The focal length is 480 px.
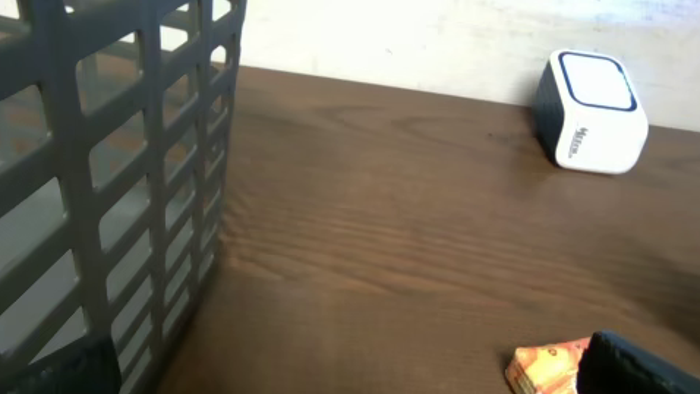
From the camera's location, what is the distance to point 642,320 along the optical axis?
1.095 feet

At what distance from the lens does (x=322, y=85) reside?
0.58 meters

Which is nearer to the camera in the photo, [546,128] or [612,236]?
[612,236]

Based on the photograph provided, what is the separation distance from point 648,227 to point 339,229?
283 mm

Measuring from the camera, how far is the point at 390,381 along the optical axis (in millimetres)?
271

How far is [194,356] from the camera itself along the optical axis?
268mm

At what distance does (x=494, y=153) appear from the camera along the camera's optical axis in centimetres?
49.9

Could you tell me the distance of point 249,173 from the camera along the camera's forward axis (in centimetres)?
41.3

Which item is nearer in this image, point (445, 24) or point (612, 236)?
point (612, 236)

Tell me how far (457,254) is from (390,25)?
0.32m

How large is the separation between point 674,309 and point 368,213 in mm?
237

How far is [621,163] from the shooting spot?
18.86 inches

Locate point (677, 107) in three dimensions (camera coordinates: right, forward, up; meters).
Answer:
(0.424, 0.611, 0.116)

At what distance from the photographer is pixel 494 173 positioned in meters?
0.47

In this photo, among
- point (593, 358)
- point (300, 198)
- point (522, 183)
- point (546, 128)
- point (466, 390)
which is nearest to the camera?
point (593, 358)

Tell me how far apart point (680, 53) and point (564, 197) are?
0.949ft

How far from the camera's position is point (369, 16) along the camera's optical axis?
1.829ft

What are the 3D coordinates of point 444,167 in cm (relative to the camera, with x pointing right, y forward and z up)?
(9.2, 46.4, 2.9)

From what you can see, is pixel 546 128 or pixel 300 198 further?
pixel 546 128

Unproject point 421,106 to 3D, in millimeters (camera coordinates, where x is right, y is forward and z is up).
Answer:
(85, 570, 109)

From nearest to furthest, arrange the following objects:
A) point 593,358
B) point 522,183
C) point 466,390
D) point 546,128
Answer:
point 593,358 < point 466,390 < point 522,183 < point 546,128

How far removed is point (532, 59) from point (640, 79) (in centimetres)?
14.3

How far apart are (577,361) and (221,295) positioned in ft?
0.70
